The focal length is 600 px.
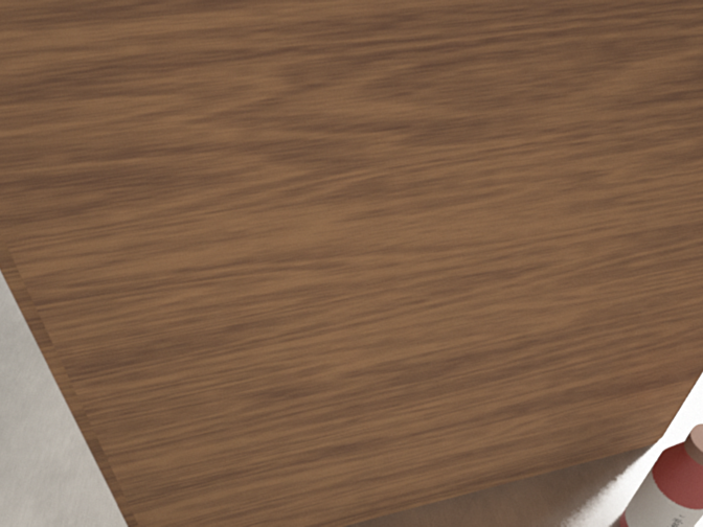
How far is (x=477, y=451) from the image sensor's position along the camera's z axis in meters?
0.508

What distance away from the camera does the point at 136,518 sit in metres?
0.431

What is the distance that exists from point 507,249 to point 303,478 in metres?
0.240

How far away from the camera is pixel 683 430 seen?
61.2cm

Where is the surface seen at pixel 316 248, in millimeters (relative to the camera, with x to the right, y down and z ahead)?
(-19, -8, 315)

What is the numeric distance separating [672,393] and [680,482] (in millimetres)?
105

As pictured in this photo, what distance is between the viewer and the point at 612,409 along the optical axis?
527 millimetres

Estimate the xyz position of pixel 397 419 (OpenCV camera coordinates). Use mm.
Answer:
(34, 116, 443)

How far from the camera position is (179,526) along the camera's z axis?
1.491ft

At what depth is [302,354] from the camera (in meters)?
0.367

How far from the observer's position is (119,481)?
397mm

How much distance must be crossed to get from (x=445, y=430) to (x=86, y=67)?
1.201 ft

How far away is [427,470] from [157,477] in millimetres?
222

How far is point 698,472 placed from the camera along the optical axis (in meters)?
0.445

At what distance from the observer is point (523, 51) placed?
0.276m

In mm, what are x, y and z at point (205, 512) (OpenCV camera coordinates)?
(-112, 191, 452)

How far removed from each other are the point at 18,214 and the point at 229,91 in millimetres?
107

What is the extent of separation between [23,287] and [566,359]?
0.368 m
